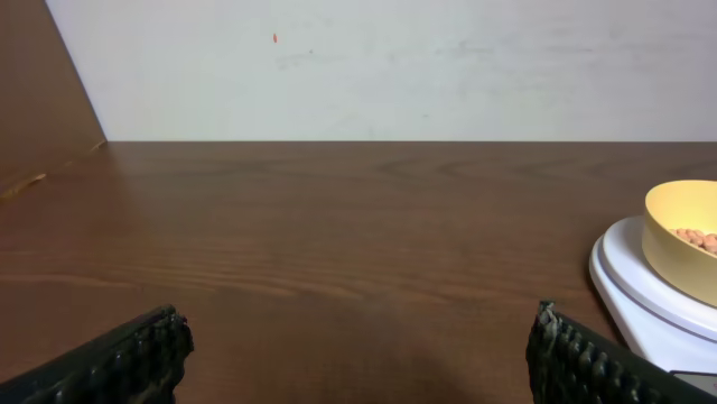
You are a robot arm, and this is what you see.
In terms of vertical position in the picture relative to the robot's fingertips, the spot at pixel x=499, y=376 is further down.
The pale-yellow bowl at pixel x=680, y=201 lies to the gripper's right.
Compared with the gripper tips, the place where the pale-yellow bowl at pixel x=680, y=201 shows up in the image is higher.
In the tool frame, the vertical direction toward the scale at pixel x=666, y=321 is down.
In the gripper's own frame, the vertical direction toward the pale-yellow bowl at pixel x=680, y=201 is down.
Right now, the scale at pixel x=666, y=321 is 0.275 metres from the gripper tips.
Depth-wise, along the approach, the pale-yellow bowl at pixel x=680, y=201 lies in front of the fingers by 0.200 metres.
